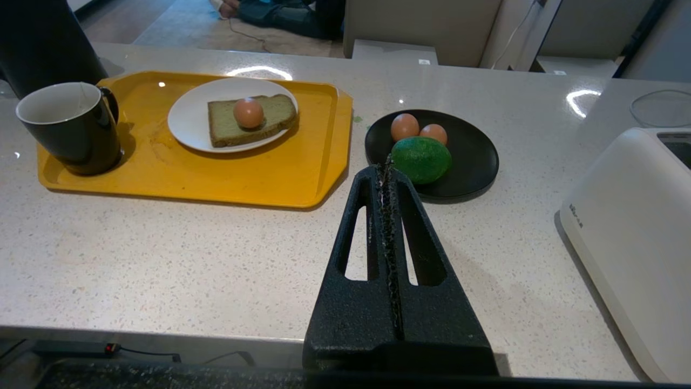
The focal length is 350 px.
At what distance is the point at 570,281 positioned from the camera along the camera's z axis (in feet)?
1.344

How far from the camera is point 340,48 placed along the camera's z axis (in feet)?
8.358

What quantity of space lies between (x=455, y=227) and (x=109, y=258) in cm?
41.6

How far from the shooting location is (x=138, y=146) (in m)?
0.525

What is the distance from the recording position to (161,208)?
450 mm

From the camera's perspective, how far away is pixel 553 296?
39.5cm

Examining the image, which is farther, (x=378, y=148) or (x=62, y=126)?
(x=378, y=148)

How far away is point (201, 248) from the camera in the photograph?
0.413 metres

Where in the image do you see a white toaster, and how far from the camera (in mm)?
(637, 232), 336 mm

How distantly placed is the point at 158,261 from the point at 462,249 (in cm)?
35.9

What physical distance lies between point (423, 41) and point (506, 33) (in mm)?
459

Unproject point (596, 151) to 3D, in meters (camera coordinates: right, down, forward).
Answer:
(0.416, -0.076, 0.581)

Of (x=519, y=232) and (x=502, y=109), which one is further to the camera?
(x=502, y=109)

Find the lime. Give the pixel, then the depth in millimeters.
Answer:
(421, 159), 454 millimeters

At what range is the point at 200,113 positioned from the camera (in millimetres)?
568

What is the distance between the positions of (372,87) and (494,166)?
0.916 feet

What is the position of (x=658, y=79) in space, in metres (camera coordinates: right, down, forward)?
(0.823, -0.310, 0.921)

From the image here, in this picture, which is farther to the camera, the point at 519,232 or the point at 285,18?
the point at 285,18

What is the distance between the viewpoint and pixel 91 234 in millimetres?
418
